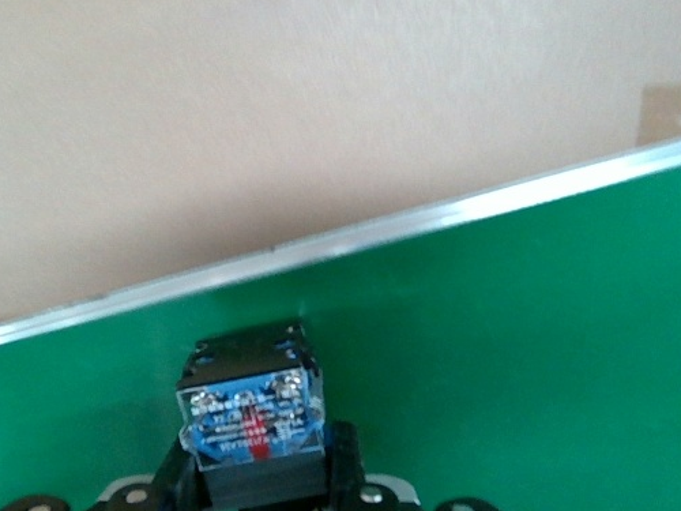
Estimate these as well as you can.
- the spot at pixel [335, 186] vs the spot at pixel [628, 166] farther: The spot at pixel [335, 186]
- nearest pick (the spot at pixel [632, 510], the spot at pixel [56, 508]): The spot at pixel [56, 508]
- camera-to-spot at pixel [505, 196] distance: 15.8cm
- distance from camera to the spot at pixel [601, 382]: 16.6cm
- the spot at pixel [187, 461] depth estimate: 13.2cm
- Euclidean distance the spot at pixel [505, 196] to the spot at pixel [335, 186]: 8.3cm
